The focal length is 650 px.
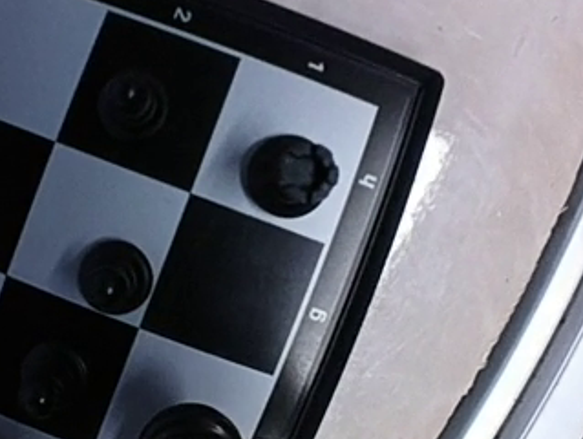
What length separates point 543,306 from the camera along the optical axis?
17.1 cm

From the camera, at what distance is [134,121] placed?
124 millimetres

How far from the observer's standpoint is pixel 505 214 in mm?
168

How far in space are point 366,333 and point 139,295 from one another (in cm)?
6.1

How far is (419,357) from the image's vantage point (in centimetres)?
16.6

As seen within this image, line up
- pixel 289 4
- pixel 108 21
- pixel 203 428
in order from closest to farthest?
pixel 203 428
pixel 108 21
pixel 289 4

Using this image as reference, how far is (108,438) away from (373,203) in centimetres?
7.9

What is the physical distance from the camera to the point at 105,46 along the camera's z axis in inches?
5.26

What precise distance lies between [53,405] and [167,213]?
4.8cm

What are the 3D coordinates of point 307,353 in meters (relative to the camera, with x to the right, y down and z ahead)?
(0.004, 0.030, 0.143)

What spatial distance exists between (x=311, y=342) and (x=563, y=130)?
0.09 meters

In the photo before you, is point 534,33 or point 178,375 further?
point 534,33

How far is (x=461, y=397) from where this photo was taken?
0.553ft

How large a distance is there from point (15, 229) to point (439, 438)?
4.82 inches

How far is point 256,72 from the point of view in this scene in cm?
13.9

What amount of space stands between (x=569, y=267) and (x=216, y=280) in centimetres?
10.1

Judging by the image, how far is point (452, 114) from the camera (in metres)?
0.17

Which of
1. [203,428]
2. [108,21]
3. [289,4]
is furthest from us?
[289,4]

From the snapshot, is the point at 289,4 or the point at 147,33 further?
the point at 289,4

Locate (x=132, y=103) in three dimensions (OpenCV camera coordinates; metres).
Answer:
(-0.031, -0.023, 0.122)

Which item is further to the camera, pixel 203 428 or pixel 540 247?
pixel 540 247

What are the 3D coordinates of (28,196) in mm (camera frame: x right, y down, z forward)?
(-57, -5, 132)

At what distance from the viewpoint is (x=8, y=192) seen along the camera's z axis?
131 mm
